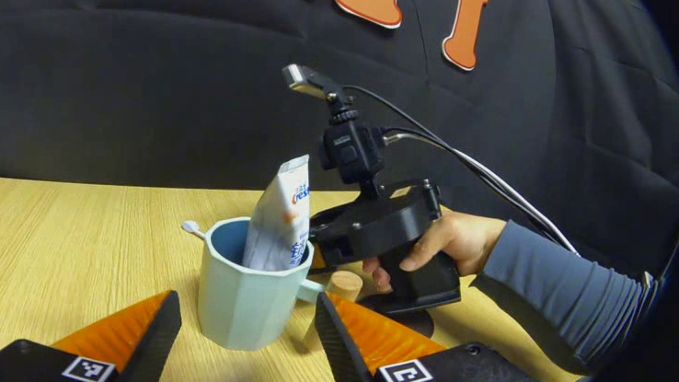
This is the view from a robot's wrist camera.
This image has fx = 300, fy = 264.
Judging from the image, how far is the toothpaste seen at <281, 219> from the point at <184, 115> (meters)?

0.329 m

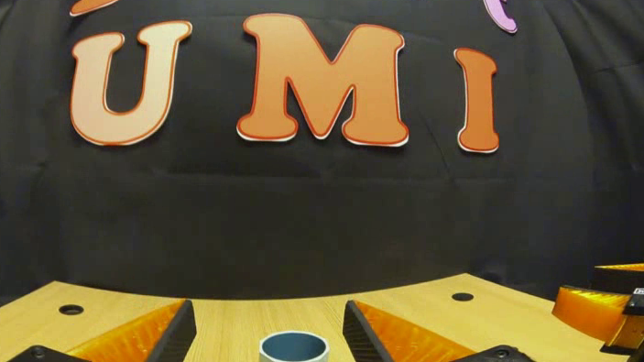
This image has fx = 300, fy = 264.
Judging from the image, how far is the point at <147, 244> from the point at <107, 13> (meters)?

0.659 m

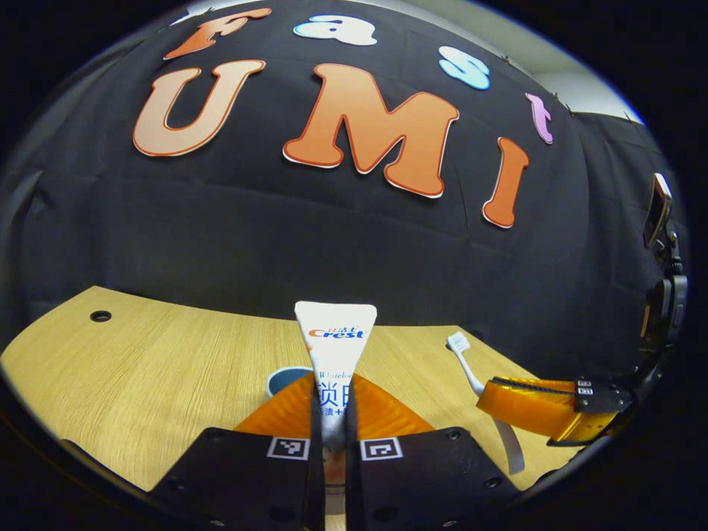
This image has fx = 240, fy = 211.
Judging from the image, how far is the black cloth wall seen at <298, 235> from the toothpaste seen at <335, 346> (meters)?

0.403 m

